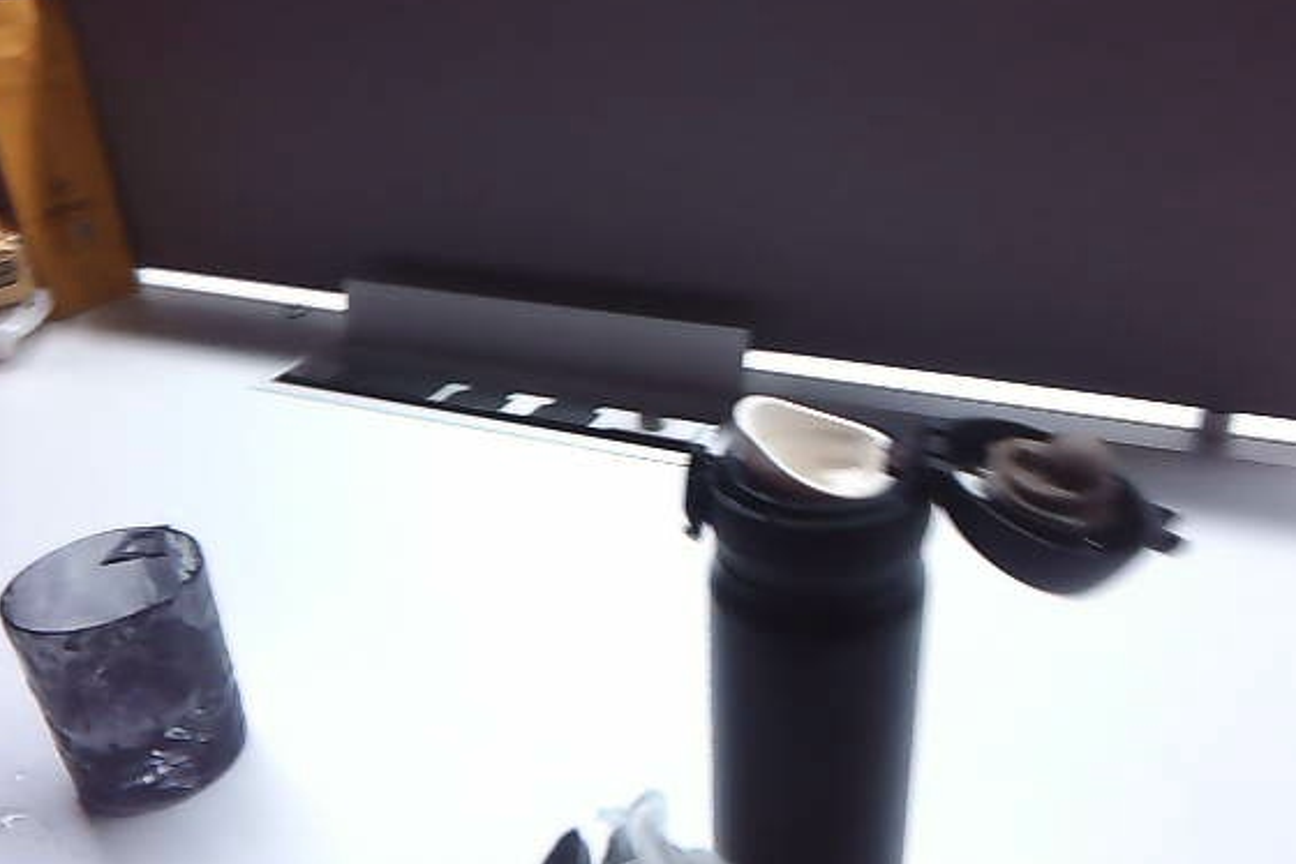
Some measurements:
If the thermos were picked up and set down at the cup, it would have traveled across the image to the left.
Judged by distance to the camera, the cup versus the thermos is farther.
